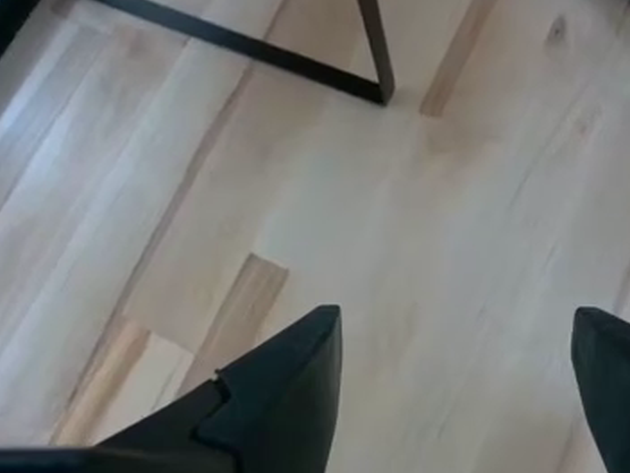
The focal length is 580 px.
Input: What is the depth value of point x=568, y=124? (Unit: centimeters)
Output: Maybe 26.3 centimeters.
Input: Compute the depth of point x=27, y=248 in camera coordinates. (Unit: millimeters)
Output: Roughly 308 millimeters from the viewpoint.
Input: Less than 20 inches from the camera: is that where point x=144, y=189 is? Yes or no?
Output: yes
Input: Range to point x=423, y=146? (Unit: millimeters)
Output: 276 millimeters.
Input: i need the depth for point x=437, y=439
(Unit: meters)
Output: Estimated at 0.239 meters.
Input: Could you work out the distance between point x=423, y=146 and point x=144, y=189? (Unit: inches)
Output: roughly 5.5 inches
